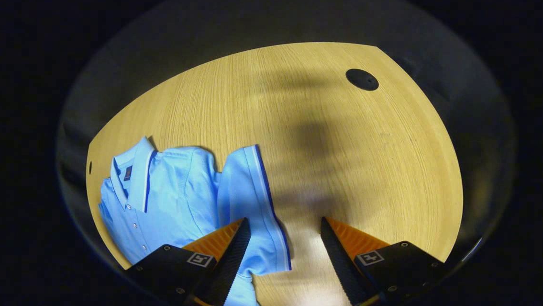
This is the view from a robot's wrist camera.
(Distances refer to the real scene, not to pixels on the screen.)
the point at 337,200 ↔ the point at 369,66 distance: 241 millimetres
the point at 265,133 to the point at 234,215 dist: 100 millimetres
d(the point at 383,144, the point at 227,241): 184 millimetres
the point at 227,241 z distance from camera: 97 millimetres
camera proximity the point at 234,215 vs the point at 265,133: the point at 234,215
